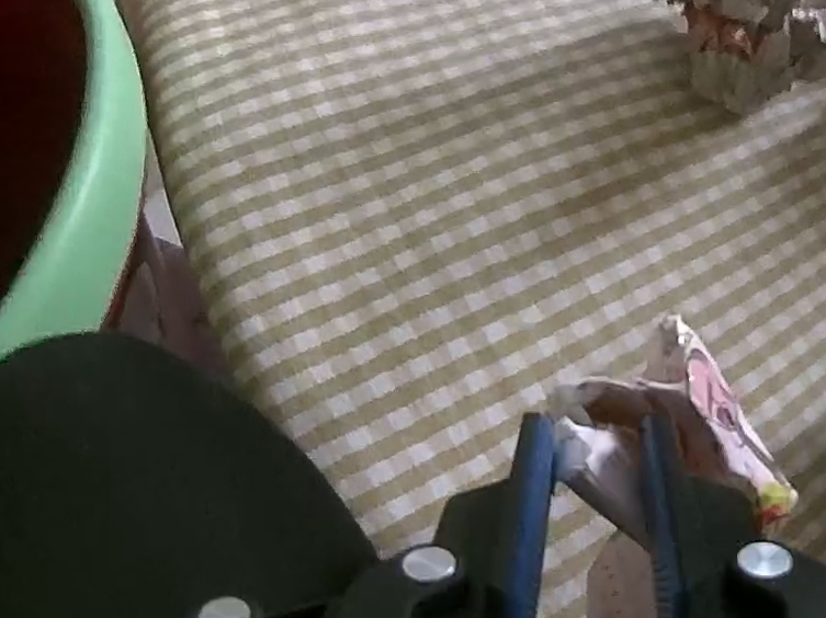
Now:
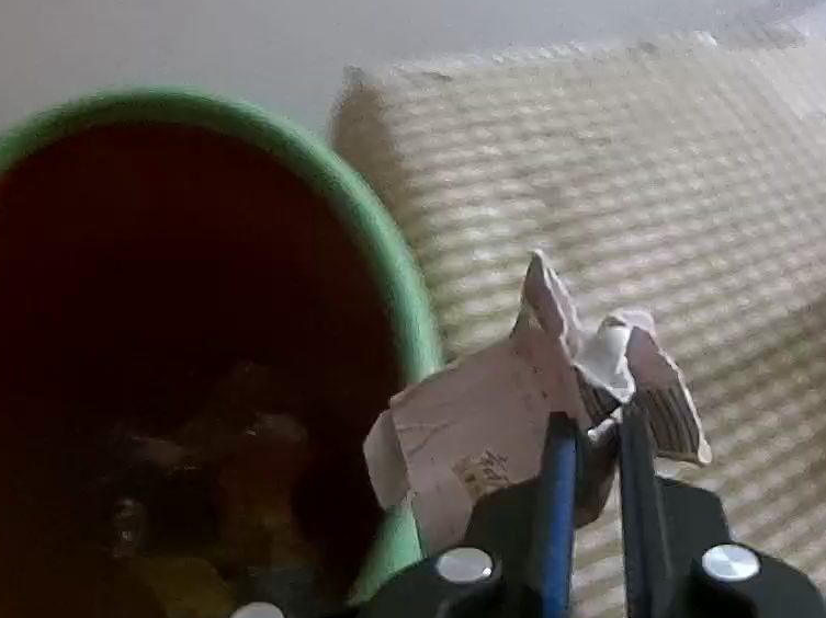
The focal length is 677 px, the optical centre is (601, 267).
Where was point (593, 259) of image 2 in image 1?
[324, 5]
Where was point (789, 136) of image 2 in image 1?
out of view
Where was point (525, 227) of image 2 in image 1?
out of view
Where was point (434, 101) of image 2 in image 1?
out of view
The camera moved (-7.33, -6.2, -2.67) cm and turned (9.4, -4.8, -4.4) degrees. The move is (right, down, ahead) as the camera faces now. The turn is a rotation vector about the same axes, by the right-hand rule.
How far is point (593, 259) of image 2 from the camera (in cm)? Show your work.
Same point in image 1: (324, 5)
Lens distortion: too large to triangulate
Depth by eye ≈ 26.8 cm
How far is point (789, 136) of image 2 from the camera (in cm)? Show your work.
Same point in image 1: out of view, so can't triangulate
Depth by eye ≈ 35.1 cm
